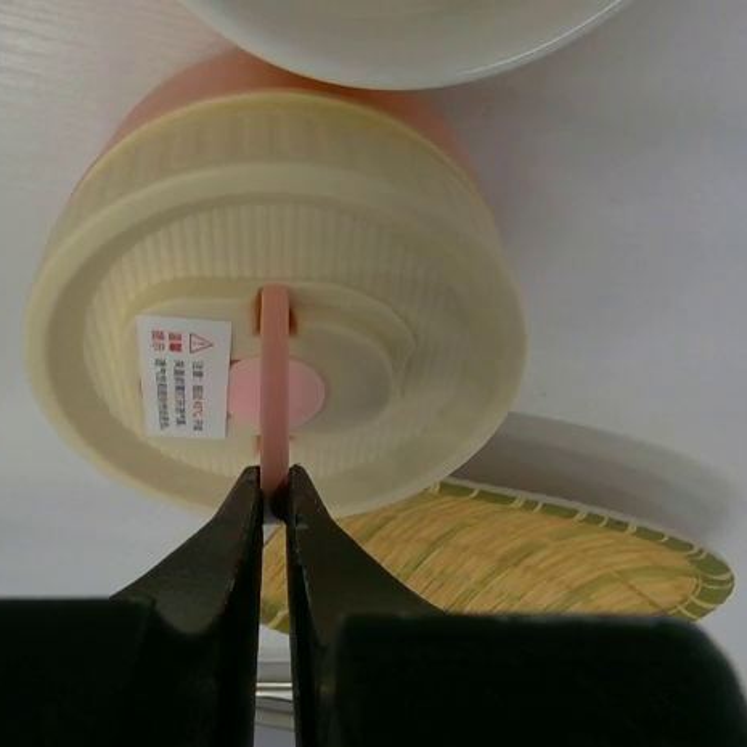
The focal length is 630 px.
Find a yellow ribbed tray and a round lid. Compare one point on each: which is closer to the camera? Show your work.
Yellow ribbed tray: at (476, 550), depth: about 31.2 cm
Round lid: at (309, 193), depth: about 11.6 cm
Compare the depths: 11.6 < 31.2
Closer: round lid
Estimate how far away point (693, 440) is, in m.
0.255
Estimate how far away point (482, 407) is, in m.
0.155
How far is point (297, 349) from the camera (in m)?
0.144
